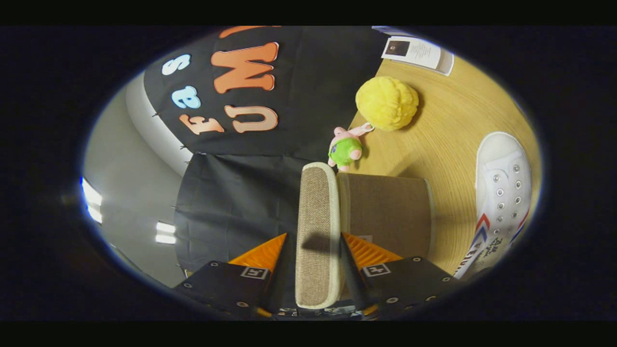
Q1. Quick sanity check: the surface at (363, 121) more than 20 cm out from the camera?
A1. yes

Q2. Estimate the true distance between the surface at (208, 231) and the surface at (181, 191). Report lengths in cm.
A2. 41.6

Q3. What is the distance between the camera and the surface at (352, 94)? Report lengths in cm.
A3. 52.3

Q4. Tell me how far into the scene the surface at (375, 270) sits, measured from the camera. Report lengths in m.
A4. 0.067

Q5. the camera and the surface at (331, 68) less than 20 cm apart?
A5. no

